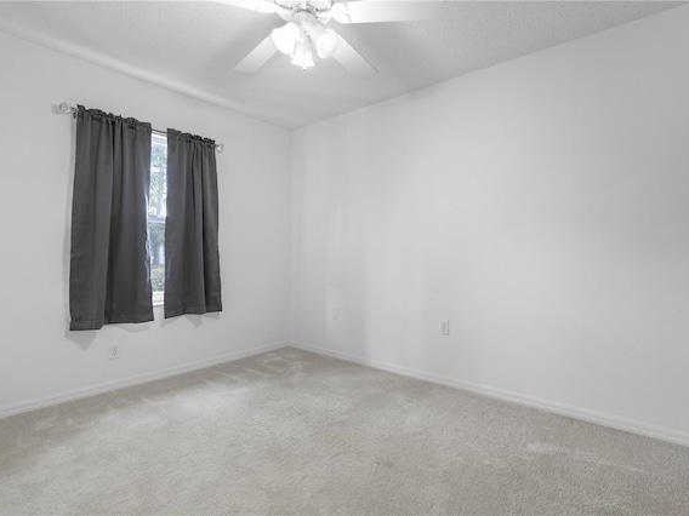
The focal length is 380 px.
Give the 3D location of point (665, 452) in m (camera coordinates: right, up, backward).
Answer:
(1.72, -1.04, -1.96)

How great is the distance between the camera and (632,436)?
7.02 feet

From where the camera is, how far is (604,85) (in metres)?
2.33

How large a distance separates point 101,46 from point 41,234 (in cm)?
135

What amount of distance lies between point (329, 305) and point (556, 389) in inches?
87.0

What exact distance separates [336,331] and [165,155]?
228 cm

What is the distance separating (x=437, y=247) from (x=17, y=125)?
10.1 ft

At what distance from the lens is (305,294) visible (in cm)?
426

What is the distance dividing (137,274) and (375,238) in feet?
6.61

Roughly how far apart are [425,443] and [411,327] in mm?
1290

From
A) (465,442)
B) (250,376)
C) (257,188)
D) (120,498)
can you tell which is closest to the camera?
(120,498)

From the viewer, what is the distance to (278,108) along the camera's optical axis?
3732 millimetres

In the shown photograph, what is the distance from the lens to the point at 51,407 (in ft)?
8.83

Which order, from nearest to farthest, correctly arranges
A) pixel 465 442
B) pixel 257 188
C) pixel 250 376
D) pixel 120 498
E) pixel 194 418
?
pixel 120 498, pixel 465 442, pixel 194 418, pixel 250 376, pixel 257 188

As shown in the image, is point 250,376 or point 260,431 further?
point 250,376

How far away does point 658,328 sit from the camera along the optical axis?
7.02ft

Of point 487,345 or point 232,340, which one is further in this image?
point 232,340

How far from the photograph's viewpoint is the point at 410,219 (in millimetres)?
3319

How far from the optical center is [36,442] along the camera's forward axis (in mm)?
2190

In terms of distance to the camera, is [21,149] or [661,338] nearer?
[661,338]

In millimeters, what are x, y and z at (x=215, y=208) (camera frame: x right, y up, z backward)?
(-1213, 464, -3661)

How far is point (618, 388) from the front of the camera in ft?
7.43

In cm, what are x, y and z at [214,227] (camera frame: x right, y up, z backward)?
(-121, 29, -363)
